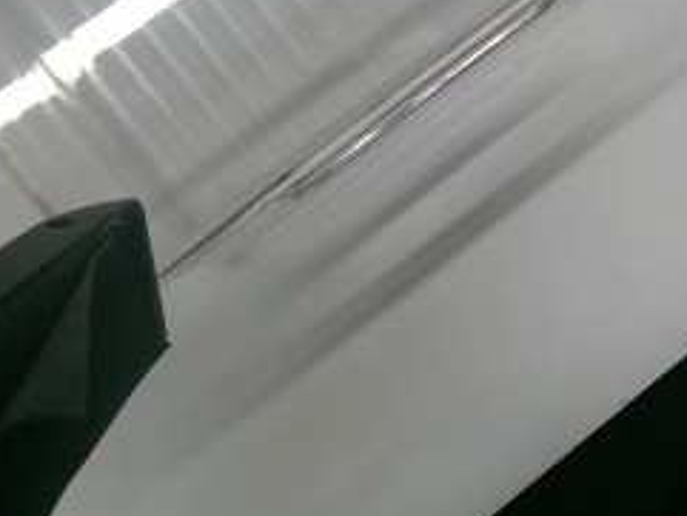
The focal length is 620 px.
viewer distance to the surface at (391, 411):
198 millimetres
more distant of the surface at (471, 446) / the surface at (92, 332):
the surface at (471, 446)
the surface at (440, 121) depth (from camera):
192 millimetres
